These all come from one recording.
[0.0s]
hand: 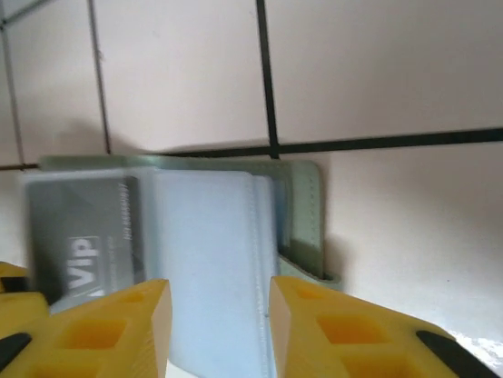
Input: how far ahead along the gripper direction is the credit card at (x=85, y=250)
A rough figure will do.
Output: Approx. 3 inches.
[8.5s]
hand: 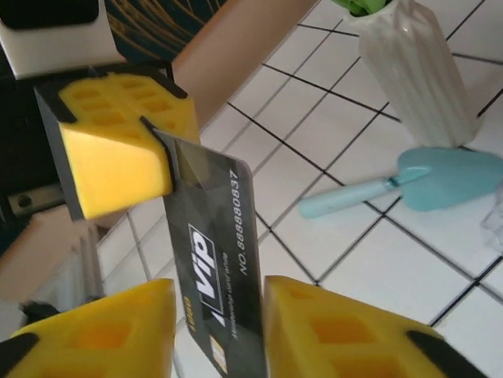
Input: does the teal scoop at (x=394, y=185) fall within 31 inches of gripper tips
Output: Yes.
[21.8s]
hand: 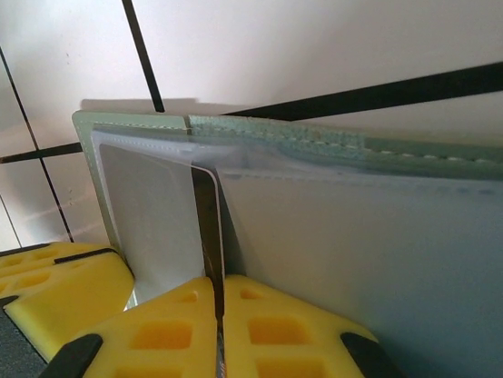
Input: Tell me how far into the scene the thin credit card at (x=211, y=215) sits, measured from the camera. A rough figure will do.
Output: Approx. 4 inches.
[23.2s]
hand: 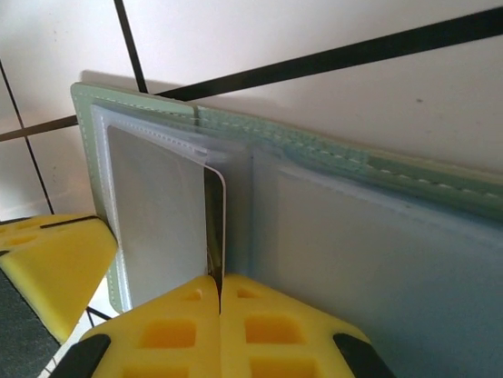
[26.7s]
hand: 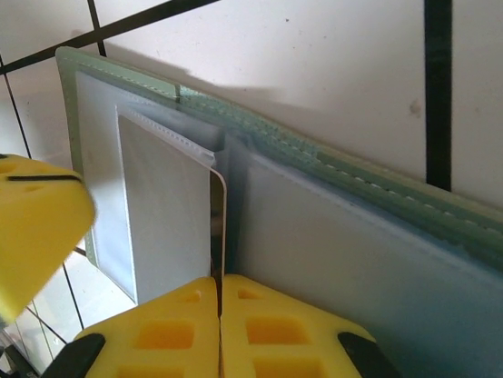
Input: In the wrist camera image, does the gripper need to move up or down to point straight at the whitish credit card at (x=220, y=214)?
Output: Up.
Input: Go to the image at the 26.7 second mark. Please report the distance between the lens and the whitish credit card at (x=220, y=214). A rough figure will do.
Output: Approx. 3 inches.
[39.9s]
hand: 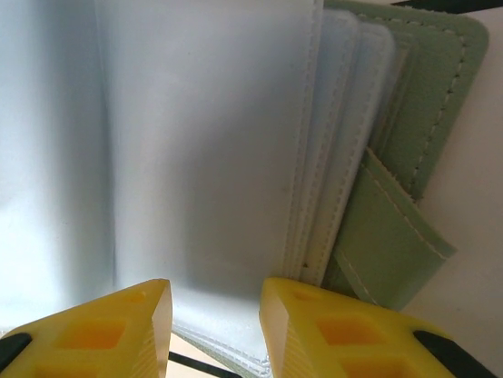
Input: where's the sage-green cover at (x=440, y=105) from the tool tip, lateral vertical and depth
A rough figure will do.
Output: Right 2 inches, up 2 inches, back 0 inches.
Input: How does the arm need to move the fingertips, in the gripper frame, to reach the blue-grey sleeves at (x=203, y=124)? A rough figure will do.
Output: Left 0 inches, up 2 inches, forward 0 inches.
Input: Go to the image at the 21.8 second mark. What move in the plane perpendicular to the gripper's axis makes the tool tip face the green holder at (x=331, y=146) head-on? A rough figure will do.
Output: Right 1 inch, up 2 inches.
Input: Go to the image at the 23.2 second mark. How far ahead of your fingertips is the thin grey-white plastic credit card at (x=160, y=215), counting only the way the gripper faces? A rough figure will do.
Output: Approx. 1 inch.
